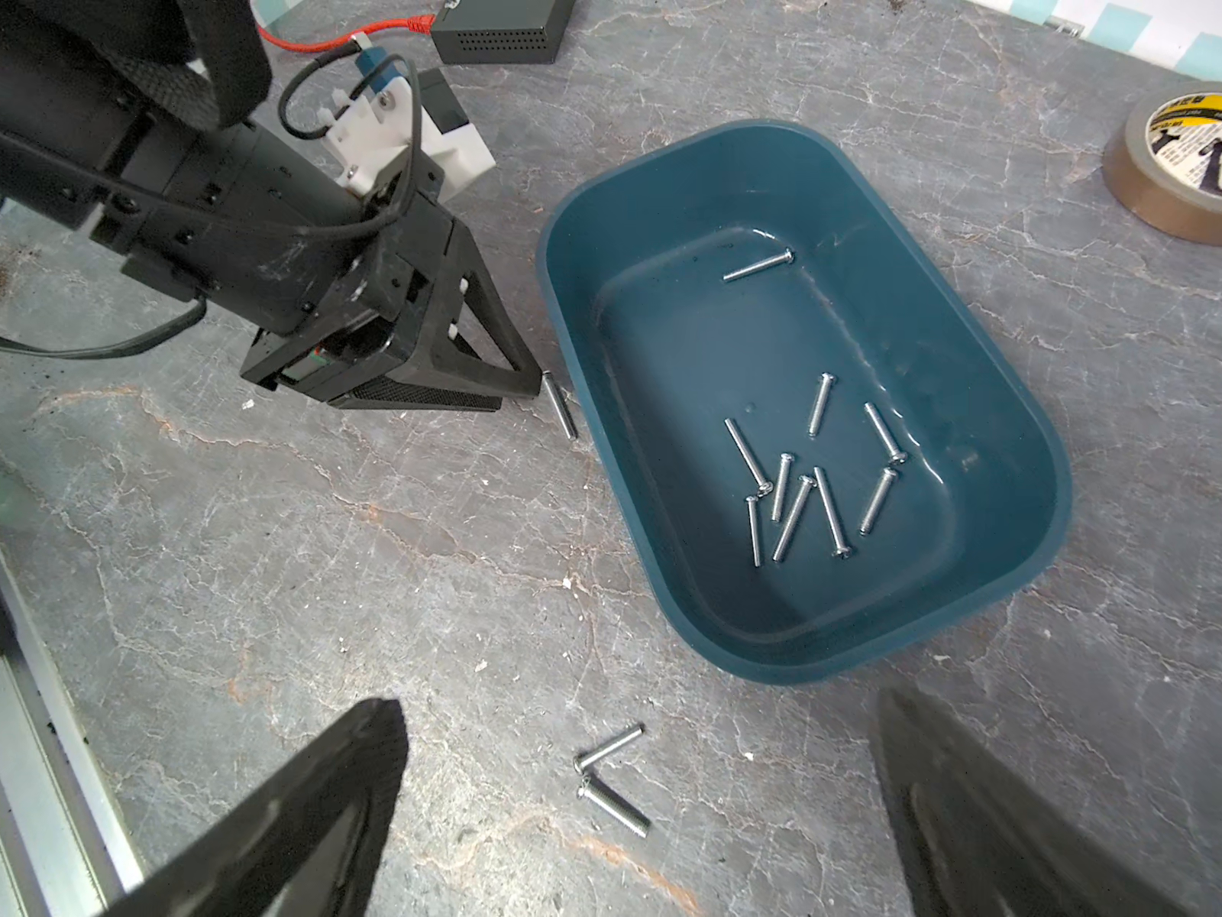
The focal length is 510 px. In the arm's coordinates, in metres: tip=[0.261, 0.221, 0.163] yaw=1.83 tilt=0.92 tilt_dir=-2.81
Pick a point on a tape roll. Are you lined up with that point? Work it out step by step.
Tape roll: pixel (1220, 163)
Going straight down, the gripper lands at: (674, 720)
Offset right in the picture ≈ 0.323 m
Offset up in the picture ≈ 0.270 m
Picture right, in the arm's axes = (cos(yaw), sin(yaw)) = (cos(1.83), sin(1.83)) = (-0.256, 0.967)
Picture up, in the arm's axes = (-sin(yaw), cos(yaw)) = (-0.967, -0.256)
Move = offset right · picture right + offset up · picture up = 0.323 · (-0.256, 0.967) + 0.270 · (-0.967, -0.256) = (-0.344, 0.243) m
Goal = tip + move = (0.261, 0.221) + (-0.344, 0.243) = (-0.083, 0.464) m
Distance to move = √((-0.344)² + 0.243²) = 0.421 m
Lined up (within 0.02 m)? 0.421 ≥ 0.02, so no
